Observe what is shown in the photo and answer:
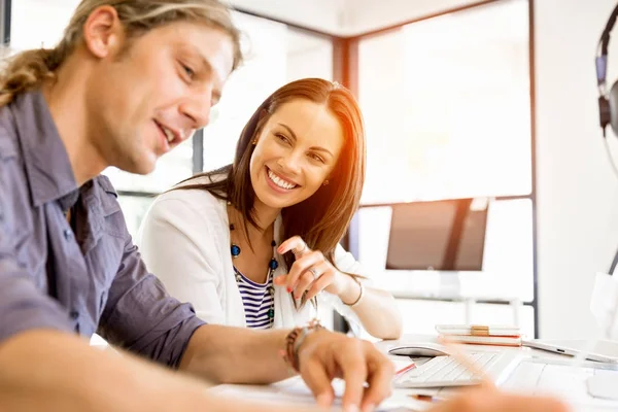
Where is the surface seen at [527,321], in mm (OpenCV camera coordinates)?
(1205, 638, 3369)

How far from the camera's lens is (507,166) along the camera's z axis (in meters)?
3.53

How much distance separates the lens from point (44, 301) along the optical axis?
1.53ft

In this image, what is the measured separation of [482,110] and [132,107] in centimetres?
315

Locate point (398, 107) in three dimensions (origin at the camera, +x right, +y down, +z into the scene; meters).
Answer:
(0.59, -0.65, 4.04)

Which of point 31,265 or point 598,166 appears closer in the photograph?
point 31,265

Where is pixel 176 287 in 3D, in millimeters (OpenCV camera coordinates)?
(-286, 177, 1322)

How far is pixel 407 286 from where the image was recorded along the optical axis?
3.55 metres

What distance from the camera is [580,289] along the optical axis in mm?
3111

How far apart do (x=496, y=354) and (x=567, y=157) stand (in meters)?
2.27

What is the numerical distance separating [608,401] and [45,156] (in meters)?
0.79

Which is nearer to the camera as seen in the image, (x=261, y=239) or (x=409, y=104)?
(x=261, y=239)

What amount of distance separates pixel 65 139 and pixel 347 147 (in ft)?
3.26

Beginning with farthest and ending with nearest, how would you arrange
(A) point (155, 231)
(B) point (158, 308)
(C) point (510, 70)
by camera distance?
(C) point (510, 70)
(A) point (155, 231)
(B) point (158, 308)

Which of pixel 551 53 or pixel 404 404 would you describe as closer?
pixel 404 404

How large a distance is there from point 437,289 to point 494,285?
0.31 metres

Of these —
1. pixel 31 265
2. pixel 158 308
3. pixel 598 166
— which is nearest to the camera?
pixel 31 265

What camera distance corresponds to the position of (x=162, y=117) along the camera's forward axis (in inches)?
31.8

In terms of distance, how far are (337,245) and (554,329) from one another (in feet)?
6.34

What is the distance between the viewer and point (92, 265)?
2.90 ft

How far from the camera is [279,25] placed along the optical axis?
4.01 metres

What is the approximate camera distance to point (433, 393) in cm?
81

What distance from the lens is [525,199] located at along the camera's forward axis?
341cm
